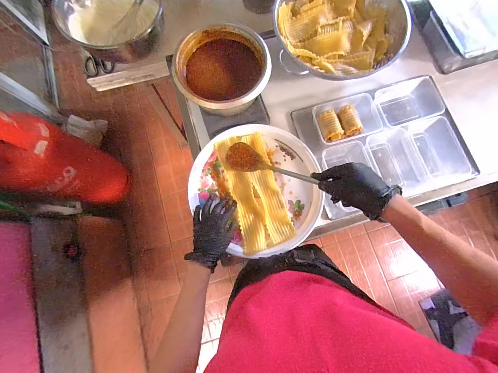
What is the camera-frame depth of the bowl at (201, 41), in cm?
58.1
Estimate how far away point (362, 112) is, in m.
0.605
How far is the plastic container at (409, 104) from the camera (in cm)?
65.7
